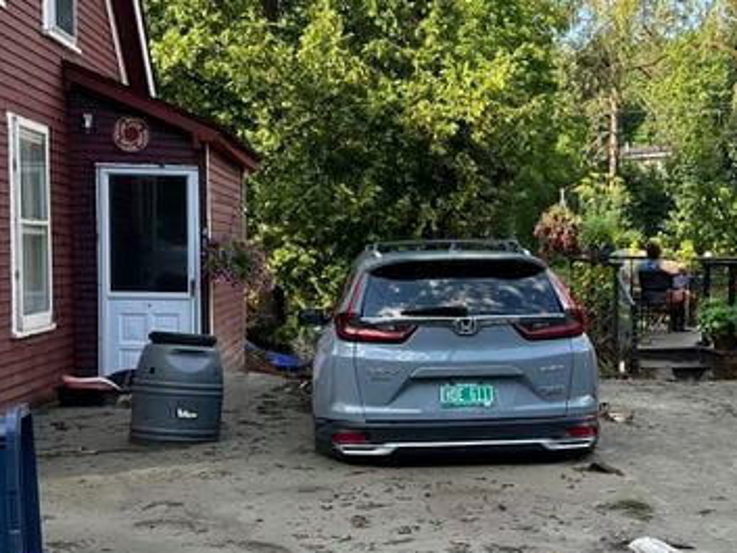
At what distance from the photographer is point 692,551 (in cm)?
596

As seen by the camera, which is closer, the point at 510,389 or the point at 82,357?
the point at 510,389

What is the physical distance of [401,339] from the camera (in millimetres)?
7872

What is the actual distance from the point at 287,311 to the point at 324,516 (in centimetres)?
1619

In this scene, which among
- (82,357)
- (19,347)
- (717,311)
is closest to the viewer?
(19,347)

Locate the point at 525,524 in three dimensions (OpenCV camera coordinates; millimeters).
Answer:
(883, 1401, 6567)

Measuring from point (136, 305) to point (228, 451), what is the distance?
4.39 meters

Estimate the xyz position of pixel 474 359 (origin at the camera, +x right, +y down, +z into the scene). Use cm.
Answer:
(71, 56, 786)

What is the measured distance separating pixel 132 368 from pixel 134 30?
18.1 ft

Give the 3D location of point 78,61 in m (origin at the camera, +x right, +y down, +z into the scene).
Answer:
(-3.34, -2.47, 13.88)

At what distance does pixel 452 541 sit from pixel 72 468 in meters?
3.32

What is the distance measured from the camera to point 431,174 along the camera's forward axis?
2168 centimetres

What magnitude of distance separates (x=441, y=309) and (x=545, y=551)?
7.67 ft

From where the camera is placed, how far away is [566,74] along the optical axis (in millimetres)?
49319

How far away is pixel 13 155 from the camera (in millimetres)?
11043

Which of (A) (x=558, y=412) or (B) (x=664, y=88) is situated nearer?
(A) (x=558, y=412)

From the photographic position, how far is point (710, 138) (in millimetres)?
44666

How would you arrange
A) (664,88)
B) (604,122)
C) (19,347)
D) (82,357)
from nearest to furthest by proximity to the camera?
1. (19,347)
2. (82,357)
3. (664,88)
4. (604,122)

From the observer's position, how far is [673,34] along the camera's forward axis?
32435mm

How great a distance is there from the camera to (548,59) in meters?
34.8

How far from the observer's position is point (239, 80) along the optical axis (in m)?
21.8

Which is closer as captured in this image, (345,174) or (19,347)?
(19,347)

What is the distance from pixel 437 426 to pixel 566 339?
107 cm
